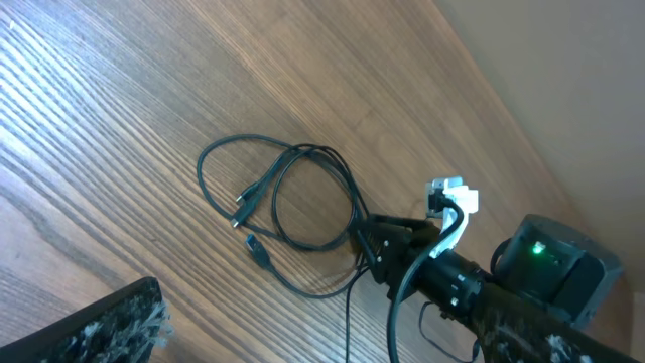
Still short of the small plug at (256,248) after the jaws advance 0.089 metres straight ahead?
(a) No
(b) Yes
b

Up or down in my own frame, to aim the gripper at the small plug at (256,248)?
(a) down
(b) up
a

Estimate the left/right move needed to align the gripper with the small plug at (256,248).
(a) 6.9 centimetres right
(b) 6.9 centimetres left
b

